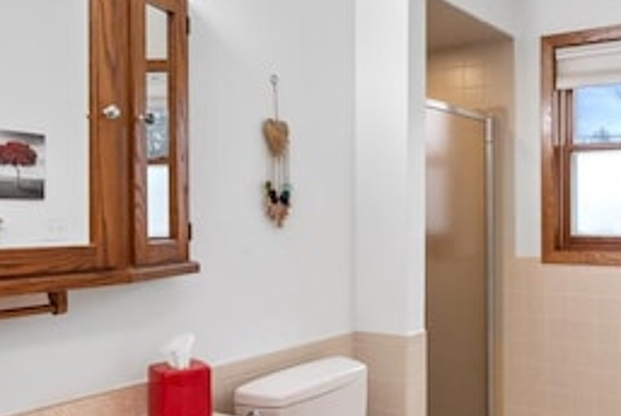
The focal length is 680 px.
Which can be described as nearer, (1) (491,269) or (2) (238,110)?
(2) (238,110)

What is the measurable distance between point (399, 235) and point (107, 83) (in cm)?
118

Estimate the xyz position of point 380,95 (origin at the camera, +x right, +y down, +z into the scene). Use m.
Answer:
(0.27, -0.41, 2.53)

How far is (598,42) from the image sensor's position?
9.86 feet

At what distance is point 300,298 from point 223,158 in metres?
0.57

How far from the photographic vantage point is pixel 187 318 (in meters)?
1.99

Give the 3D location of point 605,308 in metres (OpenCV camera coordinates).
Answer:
(1.34, 0.45, 2.93)

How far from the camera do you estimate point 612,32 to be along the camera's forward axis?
296 centimetres

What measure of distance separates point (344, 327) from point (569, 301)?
3.88 ft

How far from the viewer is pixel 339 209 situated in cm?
254

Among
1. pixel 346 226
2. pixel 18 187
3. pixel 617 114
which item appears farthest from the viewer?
pixel 617 114

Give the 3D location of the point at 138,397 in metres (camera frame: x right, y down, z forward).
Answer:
(-0.43, 0.49, 1.83)

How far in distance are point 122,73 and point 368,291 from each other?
1243mm

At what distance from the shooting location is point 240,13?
2.16 m

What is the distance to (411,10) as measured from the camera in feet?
8.18

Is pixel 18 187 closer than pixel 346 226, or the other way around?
pixel 18 187

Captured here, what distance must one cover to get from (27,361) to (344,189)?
127cm

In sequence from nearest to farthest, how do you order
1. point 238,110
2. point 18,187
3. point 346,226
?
point 18,187, point 238,110, point 346,226

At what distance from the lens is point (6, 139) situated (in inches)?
61.1

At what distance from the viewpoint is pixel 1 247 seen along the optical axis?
1.50m

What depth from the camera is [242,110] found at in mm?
2162

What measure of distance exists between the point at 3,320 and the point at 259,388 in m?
0.72

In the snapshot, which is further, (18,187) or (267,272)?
(267,272)
